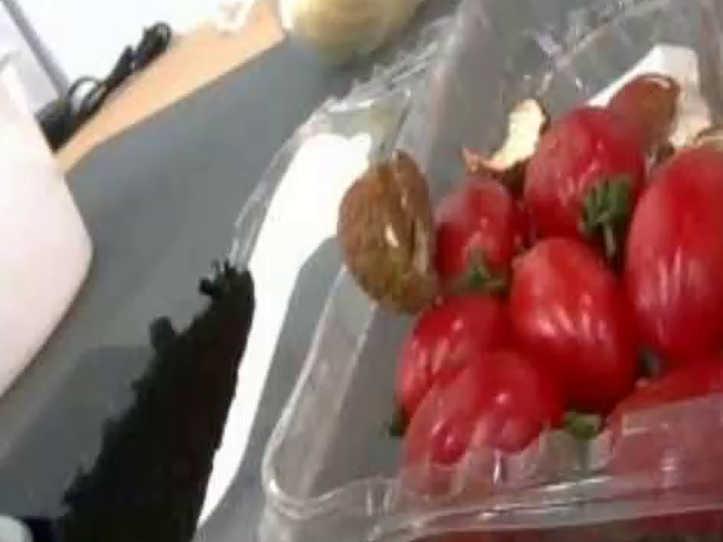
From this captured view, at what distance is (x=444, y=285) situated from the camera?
0.572ft

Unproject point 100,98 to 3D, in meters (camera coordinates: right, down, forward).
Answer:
(-0.297, -0.149, 0.913)

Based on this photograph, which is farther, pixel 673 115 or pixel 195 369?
pixel 673 115

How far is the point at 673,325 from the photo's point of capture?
0.133 metres

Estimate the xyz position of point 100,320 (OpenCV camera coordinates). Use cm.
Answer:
(-12.4, 1.8, 37.9)

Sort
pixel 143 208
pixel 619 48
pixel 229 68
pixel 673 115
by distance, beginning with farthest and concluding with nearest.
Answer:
pixel 229 68 → pixel 143 208 → pixel 619 48 → pixel 673 115

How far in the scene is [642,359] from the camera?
0.140 meters

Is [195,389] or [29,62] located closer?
[195,389]

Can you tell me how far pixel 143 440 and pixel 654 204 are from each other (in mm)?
98

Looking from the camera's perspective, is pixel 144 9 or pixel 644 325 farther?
pixel 144 9

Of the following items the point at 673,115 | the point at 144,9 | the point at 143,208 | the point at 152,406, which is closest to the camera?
the point at 152,406

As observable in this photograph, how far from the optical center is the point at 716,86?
195mm

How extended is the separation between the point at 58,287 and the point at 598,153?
12.15 inches

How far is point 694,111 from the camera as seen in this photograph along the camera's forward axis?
0.615 feet

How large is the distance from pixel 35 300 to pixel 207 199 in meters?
0.090

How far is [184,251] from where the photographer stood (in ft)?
1.251

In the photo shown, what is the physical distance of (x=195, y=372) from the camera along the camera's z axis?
0.376 feet

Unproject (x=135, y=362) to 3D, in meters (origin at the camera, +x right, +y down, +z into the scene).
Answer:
(-0.030, 0.009, 0.106)

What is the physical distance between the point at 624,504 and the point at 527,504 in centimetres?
1.6

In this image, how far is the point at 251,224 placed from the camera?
345mm

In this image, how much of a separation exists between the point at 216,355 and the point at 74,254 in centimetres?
31.5

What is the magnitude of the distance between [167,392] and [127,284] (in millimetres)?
299

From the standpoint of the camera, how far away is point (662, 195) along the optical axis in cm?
14.0
